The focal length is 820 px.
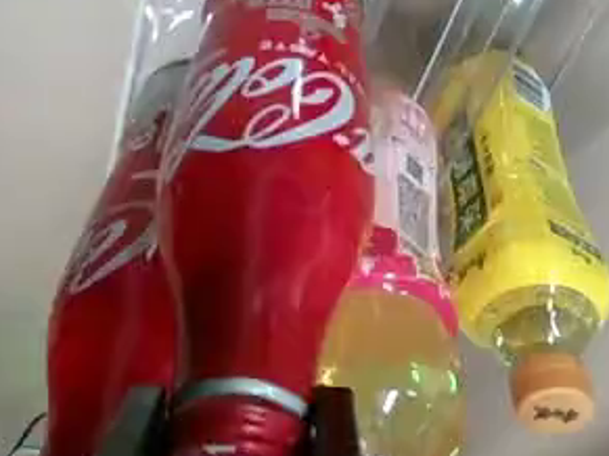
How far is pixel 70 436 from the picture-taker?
0.609 feet

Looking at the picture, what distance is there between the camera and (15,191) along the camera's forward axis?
554 mm

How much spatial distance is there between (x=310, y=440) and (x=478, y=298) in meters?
0.21

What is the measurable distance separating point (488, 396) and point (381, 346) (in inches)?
16.74

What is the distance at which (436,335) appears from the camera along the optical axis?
0.29 meters

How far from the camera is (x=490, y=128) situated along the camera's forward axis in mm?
401

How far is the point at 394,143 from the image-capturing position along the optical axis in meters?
0.35

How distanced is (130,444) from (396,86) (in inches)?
11.37

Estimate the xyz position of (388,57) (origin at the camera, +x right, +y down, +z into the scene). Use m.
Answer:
(0.048, -0.099, 0.465)

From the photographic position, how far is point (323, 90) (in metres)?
0.19

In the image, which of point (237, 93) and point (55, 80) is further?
point (55, 80)

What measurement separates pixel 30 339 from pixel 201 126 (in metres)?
0.53

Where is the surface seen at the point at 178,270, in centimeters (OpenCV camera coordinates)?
(-2.5, 0.8, 16.4)

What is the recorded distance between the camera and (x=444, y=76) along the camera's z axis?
0.45m

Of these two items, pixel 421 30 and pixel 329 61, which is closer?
pixel 329 61

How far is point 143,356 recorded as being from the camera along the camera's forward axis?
0.19 m

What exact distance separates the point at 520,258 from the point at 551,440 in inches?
16.73

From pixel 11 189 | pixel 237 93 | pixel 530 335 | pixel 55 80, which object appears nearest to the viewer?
pixel 237 93

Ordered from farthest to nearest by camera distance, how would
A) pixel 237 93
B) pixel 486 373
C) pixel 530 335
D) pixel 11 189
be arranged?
pixel 486 373 → pixel 11 189 → pixel 530 335 → pixel 237 93

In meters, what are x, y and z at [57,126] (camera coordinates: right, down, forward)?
(-0.159, -0.065, 0.515)

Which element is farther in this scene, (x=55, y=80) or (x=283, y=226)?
(x=55, y=80)

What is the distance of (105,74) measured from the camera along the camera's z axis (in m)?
0.48
